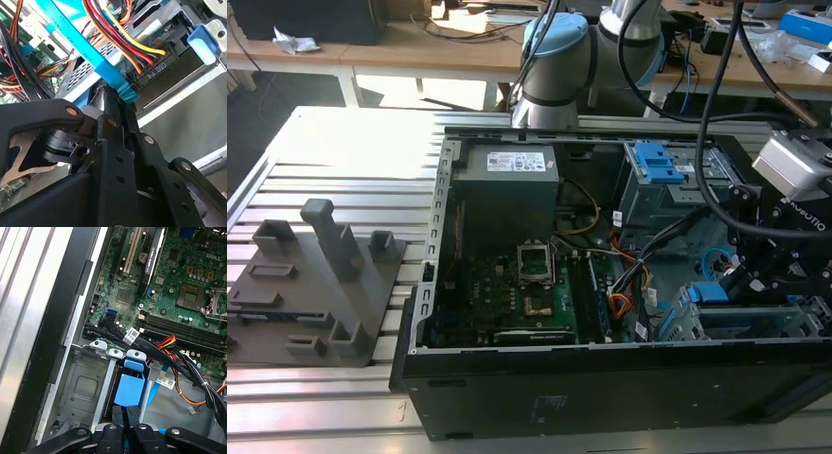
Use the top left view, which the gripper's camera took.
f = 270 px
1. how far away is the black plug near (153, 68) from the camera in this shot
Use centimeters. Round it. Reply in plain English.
In this image, the depth of the black plug near (153, 68) is roughly 14cm.
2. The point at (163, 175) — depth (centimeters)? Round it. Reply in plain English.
Seen from the camera, the point at (163, 175) lies at a depth of 10cm.
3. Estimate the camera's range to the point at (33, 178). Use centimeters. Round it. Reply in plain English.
Looking through the camera, the point at (33, 178) is about 40cm away.
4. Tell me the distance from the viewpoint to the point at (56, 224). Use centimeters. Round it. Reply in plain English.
Looking through the camera, the point at (56, 224) is about 6cm away.
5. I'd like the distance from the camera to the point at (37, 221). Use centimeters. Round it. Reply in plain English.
The camera is separated from the point at (37, 221) by 6cm.
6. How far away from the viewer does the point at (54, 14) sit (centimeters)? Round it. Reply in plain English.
Seen from the camera, the point at (54, 14) lies at a depth of 14cm.
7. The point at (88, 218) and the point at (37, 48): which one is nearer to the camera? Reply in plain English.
Of the point at (88, 218) and the point at (37, 48), nearest the camera position is the point at (88, 218).
